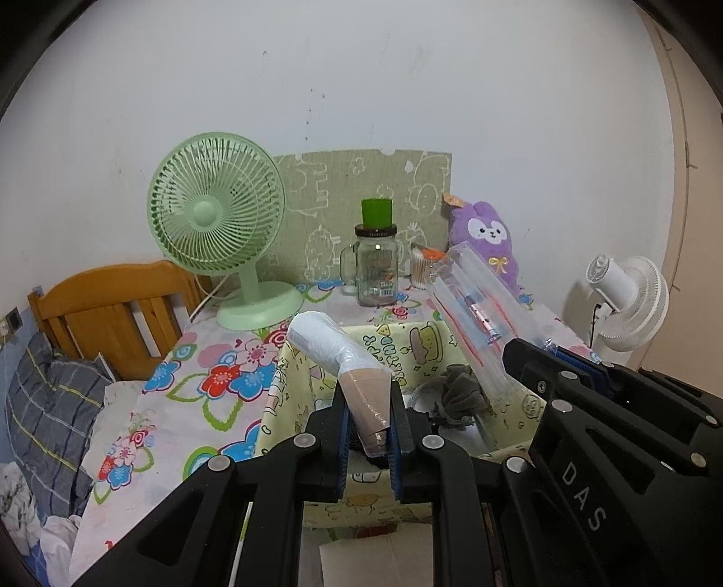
Question: Order the spot at pixel (600, 267) and the spot at pixel (213, 233) by distance to the camera: which is closest?
A) the spot at pixel (213, 233)
B) the spot at pixel (600, 267)
Answer: A

Question: Give an estimate of the distance between the spot at pixel (213, 233) and the spot at pixel (373, 234).
A) 4.6 in
B) 9.6 in
Answer: B

Question: Is the spot at pixel (358, 533) or is the spot at pixel (557, 156) the farther one from the camera?
A) the spot at pixel (557, 156)
B) the spot at pixel (358, 533)
Answer: A

Question: Which is at a greater distance from the camera, the spot at pixel (599, 327) or the spot at pixel (509, 419)?
A) the spot at pixel (599, 327)
B) the spot at pixel (509, 419)
Answer: A

Question: Tell me the distance from the viewpoint to the spot at pixel (373, 234).
A) 16.9 in
B) 9.4 in
Answer: A

